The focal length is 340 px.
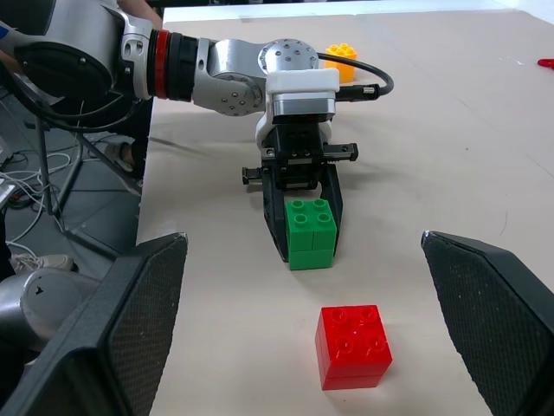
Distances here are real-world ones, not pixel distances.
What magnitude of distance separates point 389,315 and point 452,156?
19.8 centimetres

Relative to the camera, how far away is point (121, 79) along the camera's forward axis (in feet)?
0.909

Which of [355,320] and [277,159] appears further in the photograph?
[277,159]

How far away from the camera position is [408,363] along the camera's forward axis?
189mm

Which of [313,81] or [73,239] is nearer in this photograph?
[313,81]

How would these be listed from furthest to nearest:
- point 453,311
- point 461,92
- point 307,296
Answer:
1. point 461,92
2. point 307,296
3. point 453,311

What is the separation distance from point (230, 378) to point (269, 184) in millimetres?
137

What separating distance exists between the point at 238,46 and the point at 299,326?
22.3 cm

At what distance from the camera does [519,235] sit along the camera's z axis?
10.12 inches

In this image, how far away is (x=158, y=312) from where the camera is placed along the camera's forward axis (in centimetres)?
7.6

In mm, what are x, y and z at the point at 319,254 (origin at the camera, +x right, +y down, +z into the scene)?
(31, 30, 224)

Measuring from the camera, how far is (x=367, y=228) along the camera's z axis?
0.862 feet

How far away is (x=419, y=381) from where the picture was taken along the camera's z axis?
0.182m

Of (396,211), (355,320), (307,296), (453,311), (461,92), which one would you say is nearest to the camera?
(453,311)

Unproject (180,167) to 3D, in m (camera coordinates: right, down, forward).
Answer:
(-0.086, -0.037, 0.320)

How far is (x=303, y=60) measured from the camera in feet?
0.907

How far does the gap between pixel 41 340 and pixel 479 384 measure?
35.0 cm

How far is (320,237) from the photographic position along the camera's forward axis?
0.699 ft

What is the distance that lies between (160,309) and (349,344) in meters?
0.107

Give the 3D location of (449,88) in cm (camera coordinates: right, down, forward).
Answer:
(23.1, -15.5, 44.5)

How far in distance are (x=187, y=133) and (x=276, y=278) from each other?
0.205 metres

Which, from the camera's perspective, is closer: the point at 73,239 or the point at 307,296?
the point at 307,296

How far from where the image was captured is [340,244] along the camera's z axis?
251mm
